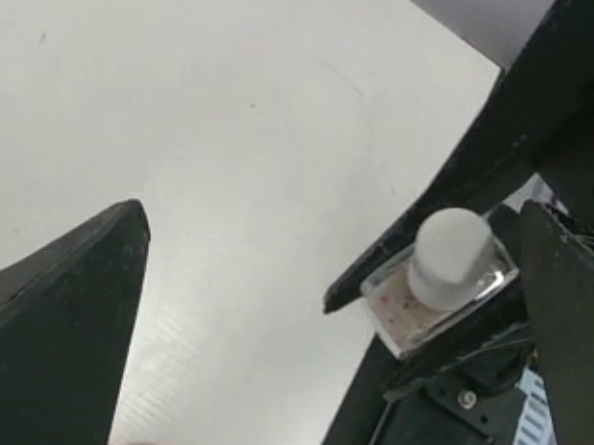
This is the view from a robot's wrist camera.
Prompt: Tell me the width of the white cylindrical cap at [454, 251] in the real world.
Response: 0.6 inches.

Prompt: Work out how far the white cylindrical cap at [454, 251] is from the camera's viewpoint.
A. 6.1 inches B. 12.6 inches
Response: A.

